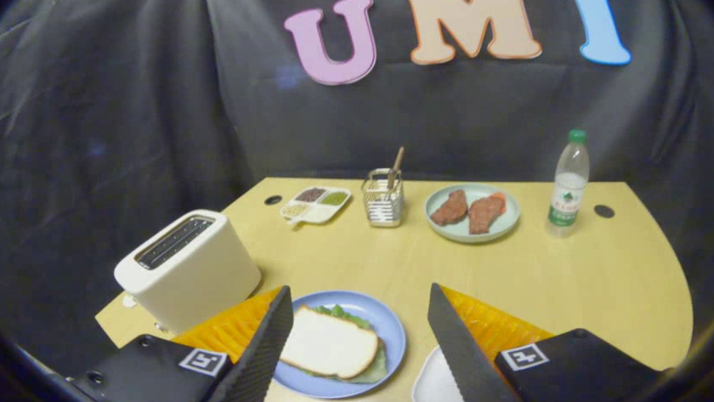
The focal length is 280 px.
Prompt: What is the distance between the spot at (329, 65) and the spot at (220, 283), measured point to point? In cm, please. No need to be exact. Number only.
Response: 70

Prompt: Is the spot at (235, 25) more than 40 cm from where the picture was taken? (yes/no)
Response: Yes.

Prompt: What distance is the spot at (246, 40) from the camera at? In cm, please. No need to be exact. Number only.
Response: 74

Prompt: I want the one farther from the camera, the spot at (220, 283) or the spot at (552, 84).
Response: spot at (552, 84)

